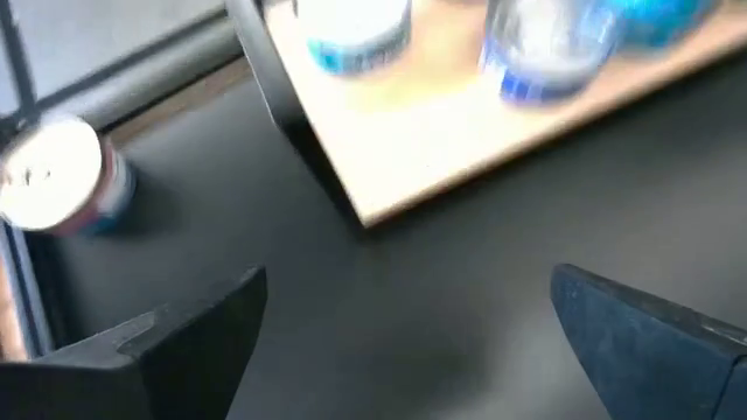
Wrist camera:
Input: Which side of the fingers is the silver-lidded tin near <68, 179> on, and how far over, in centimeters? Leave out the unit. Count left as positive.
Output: 24.2
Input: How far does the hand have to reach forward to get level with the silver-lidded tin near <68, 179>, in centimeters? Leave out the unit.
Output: 17.4
